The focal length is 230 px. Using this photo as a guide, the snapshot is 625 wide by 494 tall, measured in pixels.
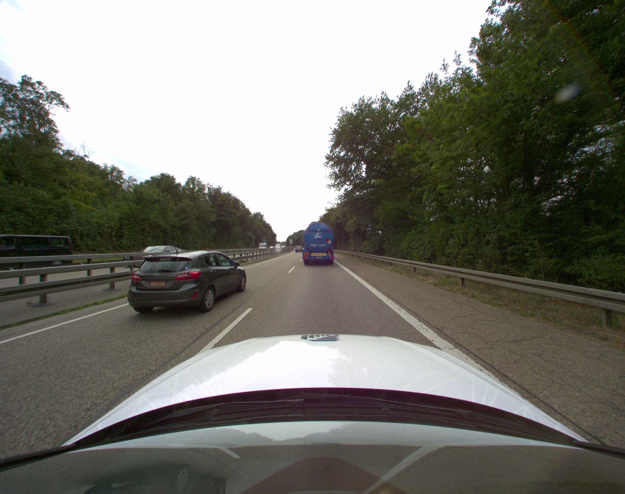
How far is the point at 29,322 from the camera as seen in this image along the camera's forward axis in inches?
196

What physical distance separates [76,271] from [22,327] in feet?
8.64

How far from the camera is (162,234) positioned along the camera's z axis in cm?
3606

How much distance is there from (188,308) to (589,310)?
31.1 ft

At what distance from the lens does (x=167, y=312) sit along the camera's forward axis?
13.7 feet

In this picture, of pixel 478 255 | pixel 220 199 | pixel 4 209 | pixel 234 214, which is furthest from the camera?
pixel 234 214

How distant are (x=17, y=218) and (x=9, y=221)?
55 centimetres

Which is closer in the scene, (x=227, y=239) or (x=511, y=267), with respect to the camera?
(x=511, y=267)

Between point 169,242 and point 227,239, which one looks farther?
point 227,239

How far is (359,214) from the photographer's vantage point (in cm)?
3212

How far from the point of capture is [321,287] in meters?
8.70

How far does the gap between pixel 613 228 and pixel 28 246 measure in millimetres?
22847

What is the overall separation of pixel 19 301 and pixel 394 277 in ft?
40.8

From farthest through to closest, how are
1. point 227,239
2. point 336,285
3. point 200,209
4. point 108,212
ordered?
point 227,239, point 200,209, point 108,212, point 336,285

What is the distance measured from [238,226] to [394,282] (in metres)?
69.2

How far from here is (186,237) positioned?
4342 centimetres

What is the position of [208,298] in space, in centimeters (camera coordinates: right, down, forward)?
(-271, 130, 583)

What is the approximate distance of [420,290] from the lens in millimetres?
7952

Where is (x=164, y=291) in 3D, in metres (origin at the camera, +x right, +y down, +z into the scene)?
(-2.68, 0.80, 4.12)

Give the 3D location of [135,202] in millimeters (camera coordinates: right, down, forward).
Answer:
(-24512, -5812, 31552)

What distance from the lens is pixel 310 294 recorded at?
7.51 m

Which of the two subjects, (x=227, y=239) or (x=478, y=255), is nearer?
(x=478, y=255)

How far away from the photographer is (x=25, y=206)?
64.0 feet
